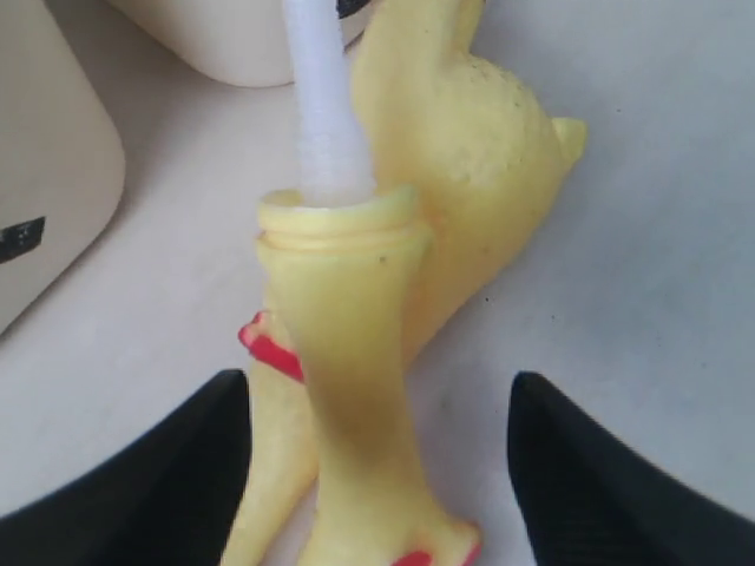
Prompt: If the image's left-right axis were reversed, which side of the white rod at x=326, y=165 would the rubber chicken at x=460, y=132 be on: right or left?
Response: Left

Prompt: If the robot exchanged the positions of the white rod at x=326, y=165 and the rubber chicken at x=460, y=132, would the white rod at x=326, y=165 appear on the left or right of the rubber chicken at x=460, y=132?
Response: Right

